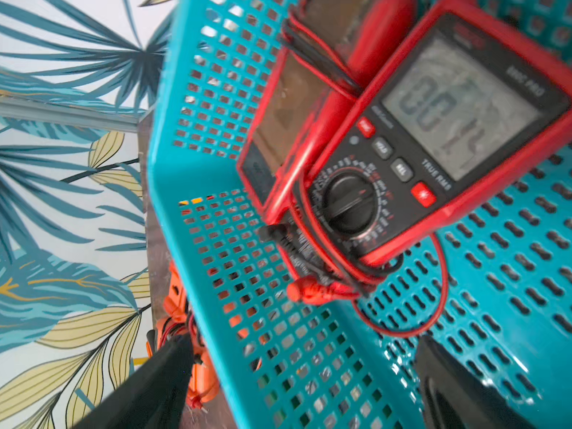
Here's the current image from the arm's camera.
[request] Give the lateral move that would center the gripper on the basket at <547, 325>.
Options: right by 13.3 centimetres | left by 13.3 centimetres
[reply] right by 13.3 centimetres
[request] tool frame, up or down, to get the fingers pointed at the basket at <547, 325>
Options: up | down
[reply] down
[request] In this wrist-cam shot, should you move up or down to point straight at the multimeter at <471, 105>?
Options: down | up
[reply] up
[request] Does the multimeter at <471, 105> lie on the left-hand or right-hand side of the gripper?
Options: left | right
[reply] right
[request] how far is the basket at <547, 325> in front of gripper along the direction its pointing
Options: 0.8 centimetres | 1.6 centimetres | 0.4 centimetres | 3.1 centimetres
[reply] 3.1 centimetres
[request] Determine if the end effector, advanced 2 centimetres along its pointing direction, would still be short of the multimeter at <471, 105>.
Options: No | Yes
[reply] Yes
